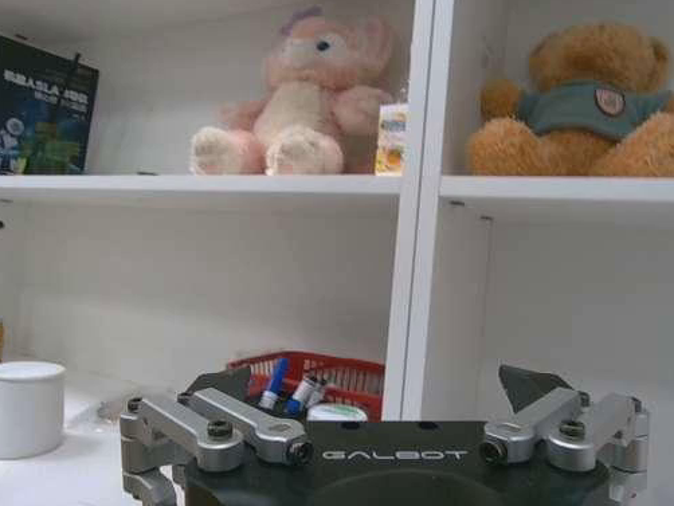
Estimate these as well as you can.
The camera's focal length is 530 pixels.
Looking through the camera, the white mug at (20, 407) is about 61.5 centimeters away.
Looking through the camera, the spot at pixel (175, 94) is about 96.9 centimeters away.
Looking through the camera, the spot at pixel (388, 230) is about 76.3 centimeters away.
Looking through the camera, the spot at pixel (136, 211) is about 100.1 centimeters away.
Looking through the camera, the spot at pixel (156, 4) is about 90.0 centimeters away.
